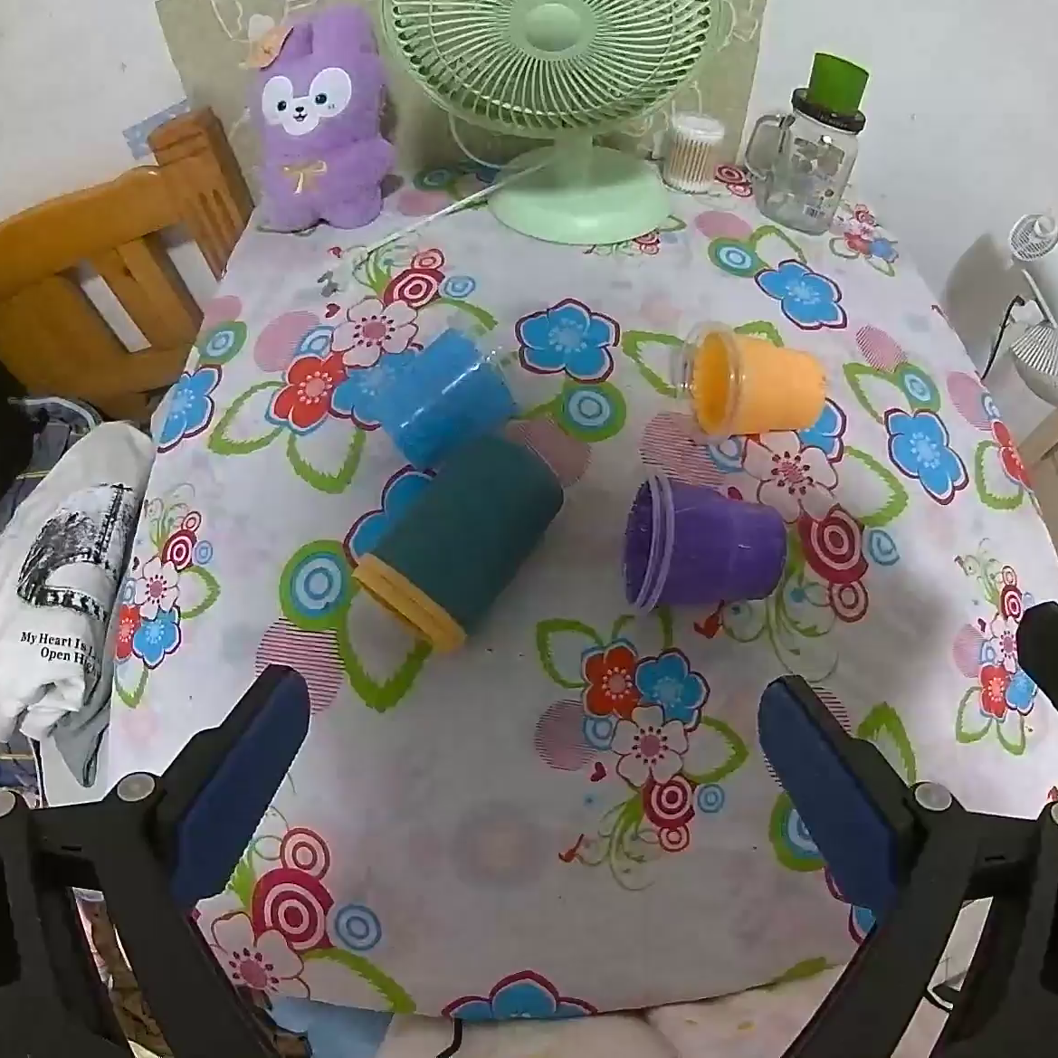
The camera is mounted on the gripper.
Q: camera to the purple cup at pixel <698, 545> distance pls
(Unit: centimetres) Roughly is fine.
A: 25 centimetres
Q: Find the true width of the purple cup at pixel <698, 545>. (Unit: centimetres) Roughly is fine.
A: 6 centimetres
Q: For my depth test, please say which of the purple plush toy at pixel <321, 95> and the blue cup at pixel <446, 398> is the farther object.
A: the purple plush toy
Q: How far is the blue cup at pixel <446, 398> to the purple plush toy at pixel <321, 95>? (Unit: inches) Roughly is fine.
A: 13 inches
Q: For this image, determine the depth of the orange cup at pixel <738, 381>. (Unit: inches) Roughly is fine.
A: 12 inches
